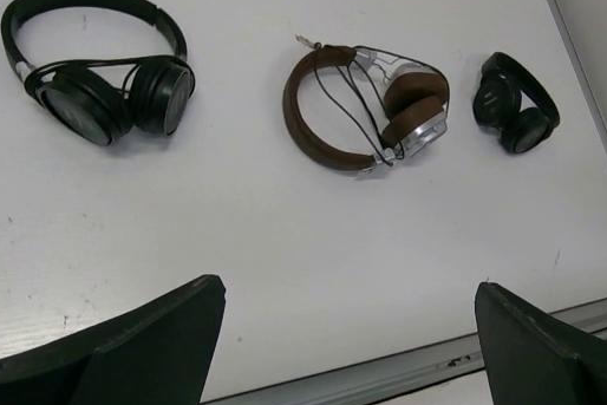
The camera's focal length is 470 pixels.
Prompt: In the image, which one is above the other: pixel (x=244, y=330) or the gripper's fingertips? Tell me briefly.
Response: The gripper's fingertips appear above pixel (x=244, y=330) in the image.

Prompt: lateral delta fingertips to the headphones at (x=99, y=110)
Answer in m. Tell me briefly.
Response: Roughly 0.207 meters left for the headphones at (x=99, y=110).

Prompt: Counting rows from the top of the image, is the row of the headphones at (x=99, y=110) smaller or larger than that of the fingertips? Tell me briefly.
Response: The row number is smaller for the headphones at (x=99, y=110).

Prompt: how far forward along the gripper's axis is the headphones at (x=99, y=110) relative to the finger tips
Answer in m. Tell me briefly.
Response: 0.224 meters along the approach axis.

